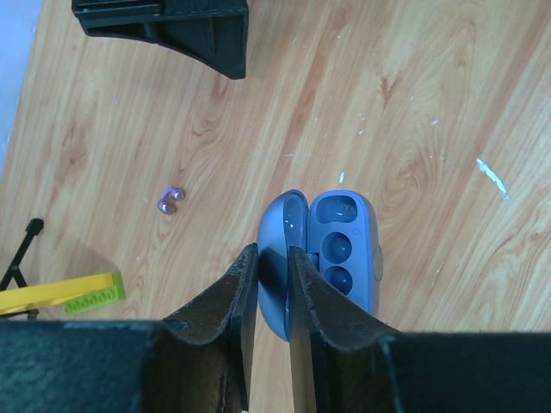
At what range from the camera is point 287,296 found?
5.00 inches

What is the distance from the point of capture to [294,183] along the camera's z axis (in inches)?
12.56

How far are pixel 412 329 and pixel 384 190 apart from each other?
0.104 m

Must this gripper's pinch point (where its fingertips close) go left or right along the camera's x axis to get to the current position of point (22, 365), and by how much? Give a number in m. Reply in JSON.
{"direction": "left", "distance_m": 0.021}

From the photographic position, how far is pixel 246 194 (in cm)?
34.2

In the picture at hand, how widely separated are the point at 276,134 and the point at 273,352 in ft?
0.627

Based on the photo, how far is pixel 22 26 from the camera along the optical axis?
1.651 feet

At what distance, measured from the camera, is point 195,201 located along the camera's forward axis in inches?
14.57

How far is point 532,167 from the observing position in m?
0.238

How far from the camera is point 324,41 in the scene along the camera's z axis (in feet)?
1.018

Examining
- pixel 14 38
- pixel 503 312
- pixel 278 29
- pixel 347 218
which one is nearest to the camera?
pixel 347 218

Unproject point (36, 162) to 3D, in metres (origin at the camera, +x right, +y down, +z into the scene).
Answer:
(-0.324, -0.060, 0.502)

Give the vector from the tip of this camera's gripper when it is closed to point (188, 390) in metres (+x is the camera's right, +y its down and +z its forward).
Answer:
(-0.009, 0.001, -0.109)

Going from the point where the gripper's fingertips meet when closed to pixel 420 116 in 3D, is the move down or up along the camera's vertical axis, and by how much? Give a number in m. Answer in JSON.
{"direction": "up", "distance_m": 0.085}

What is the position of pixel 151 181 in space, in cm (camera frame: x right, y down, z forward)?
(-13.3, -2.7, 40.0)

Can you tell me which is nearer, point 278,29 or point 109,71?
point 278,29

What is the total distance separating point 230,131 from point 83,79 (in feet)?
0.784

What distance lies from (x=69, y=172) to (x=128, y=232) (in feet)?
0.433

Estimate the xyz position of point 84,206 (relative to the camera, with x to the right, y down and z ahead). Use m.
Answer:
(-0.232, 0.001, 0.451)

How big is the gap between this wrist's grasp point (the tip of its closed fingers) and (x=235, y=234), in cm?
20.0

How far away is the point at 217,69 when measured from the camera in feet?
0.940

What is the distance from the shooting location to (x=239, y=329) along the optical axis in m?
0.071

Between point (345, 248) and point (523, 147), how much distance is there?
0.171m

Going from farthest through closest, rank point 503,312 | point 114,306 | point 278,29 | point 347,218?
point 114,306 > point 278,29 > point 503,312 > point 347,218

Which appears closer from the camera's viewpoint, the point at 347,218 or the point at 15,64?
the point at 347,218

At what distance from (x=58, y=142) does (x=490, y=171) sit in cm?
48.7

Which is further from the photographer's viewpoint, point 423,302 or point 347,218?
point 423,302
